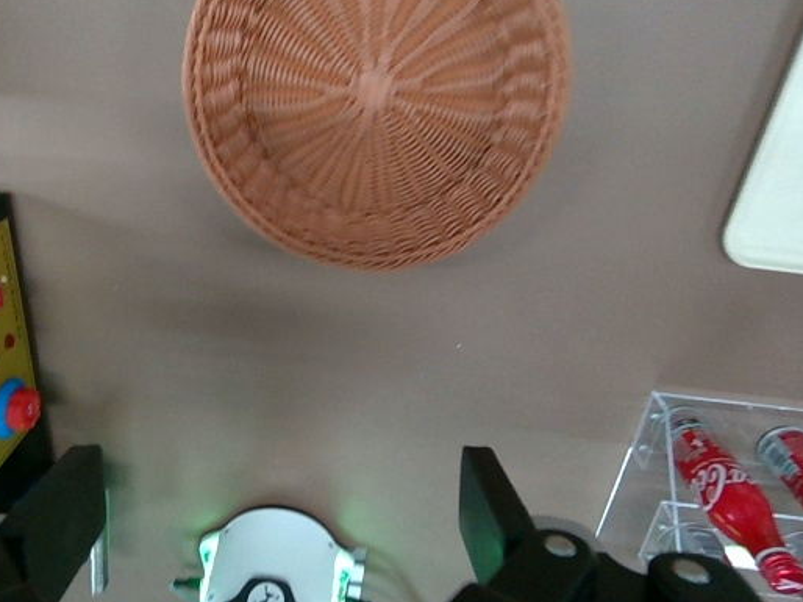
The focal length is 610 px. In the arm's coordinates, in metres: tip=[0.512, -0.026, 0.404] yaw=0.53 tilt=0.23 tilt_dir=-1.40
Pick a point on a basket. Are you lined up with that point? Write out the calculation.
Basket: at (375, 69)
Where the gripper would land: (352, 155)
Offset right in the picture ≈ 0.018 m
Offset up in the picture ≈ 0.071 m
Picture right, in the arm's axes = (cos(yaw), sin(yaw)) = (cos(0.53), sin(0.53)) = (0.863, 0.506)
Picture up, in the arm's axes = (-sin(yaw), cos(yaw)) = (-0.506, 0.863)
Move = offset right × picture right + offset up × picture up = 0.018 × (0.863, 0.506) + 0.071 × (-0.506, 0.863) = (-0.020, 0.070) m
Target = tip + move = (0.512, -0.026) + (-0.020, 0.070) = (0.492, 0.044) m
Length of the move = √((-0.020)² + 0.070²) = 0.073 m
Lined up (within 0.02 m)? 0.073 ≥ 0.02, so no
